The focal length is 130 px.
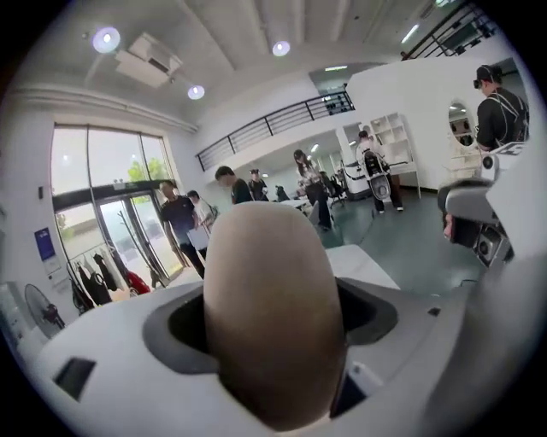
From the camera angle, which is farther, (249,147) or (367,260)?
(249,147)

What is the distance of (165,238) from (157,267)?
78.9 cm

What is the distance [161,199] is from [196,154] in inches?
95.49

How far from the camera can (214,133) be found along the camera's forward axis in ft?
13.39

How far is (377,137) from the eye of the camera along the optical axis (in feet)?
7.22

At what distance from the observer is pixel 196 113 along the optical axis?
3828mm

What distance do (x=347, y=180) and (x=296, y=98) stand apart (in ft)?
10.73

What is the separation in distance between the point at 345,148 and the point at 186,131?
5818 mm

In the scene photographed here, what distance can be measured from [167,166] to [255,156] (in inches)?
112.93

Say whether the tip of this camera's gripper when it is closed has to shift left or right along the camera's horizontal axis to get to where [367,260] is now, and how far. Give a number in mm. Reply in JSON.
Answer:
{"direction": "right", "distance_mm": 333}

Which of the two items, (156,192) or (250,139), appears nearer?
(156,192)

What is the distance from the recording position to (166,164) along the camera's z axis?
10.573 feet

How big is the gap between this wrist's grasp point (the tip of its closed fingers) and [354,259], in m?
0.46

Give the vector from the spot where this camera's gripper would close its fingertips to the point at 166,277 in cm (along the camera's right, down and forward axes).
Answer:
(-264.3, 141.4, 232.3)

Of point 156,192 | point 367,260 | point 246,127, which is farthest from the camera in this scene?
point 246,127

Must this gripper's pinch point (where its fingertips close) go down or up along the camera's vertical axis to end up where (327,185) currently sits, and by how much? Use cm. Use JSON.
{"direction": "up", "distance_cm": 94.8}

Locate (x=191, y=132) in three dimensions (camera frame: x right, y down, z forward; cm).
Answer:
(-332.0, -344.8, 411.6)

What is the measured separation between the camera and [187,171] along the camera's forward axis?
12.347 ft

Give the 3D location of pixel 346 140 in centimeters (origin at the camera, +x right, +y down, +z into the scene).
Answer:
(234.1, -252.2, 349.1)

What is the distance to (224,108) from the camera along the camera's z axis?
148.43 inches

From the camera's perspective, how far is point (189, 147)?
3998 mm

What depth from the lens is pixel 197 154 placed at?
4308 millimetres

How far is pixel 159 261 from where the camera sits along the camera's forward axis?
2.42 metres

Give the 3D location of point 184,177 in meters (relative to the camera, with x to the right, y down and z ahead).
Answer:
(-2.898, -1.291, 3.564)

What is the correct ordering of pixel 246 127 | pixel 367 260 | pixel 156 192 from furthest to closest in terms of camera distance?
pixel 246 127 → pixel 156 192 → pixel 367 260

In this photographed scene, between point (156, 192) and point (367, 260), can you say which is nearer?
point (367, 260)

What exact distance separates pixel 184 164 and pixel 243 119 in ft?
8.36
